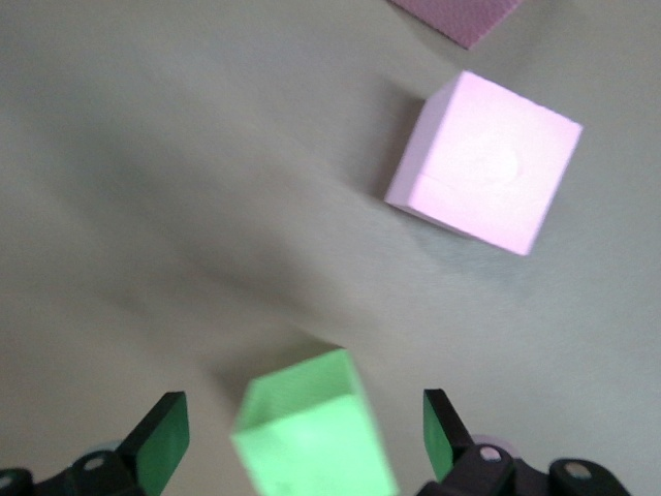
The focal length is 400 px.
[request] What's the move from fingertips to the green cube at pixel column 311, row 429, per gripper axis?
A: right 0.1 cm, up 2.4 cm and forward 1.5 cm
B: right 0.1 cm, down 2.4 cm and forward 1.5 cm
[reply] B
